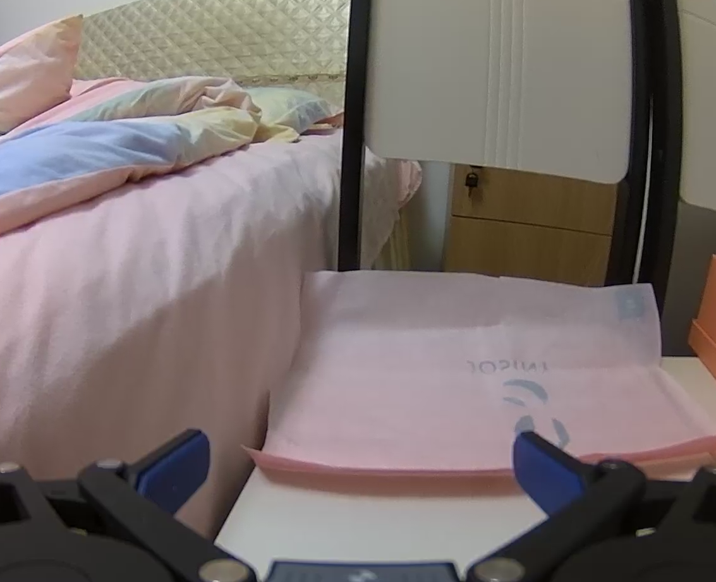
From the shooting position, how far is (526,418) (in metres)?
0.347

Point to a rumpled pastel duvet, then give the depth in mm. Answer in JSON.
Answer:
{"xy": [52, 153], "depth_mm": 252}

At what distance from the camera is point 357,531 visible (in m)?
0.239

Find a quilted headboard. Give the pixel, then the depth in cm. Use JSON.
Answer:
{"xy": [218, 38], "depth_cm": 120.5}

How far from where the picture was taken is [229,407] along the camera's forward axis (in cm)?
29.5

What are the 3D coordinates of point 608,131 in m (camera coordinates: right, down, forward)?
(0.274, -0.181, 0.439)

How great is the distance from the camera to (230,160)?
0.476 m

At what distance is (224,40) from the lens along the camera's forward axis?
1203 millimetres

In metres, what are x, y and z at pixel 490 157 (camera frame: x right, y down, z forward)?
(0.139, -0.144, 0.468)

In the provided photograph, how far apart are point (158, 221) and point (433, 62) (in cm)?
33.4

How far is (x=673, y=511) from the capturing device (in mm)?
62

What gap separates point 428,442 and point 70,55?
36.74 inches

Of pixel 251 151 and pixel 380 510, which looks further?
pixel 251 151

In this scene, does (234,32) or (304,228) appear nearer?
(304,228)

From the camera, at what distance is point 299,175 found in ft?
1.687

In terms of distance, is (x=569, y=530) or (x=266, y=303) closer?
(x=569, y=530)

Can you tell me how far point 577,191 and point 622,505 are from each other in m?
0.950

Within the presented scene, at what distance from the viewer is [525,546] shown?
0.200 feet

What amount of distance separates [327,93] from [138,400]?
45.20 inches
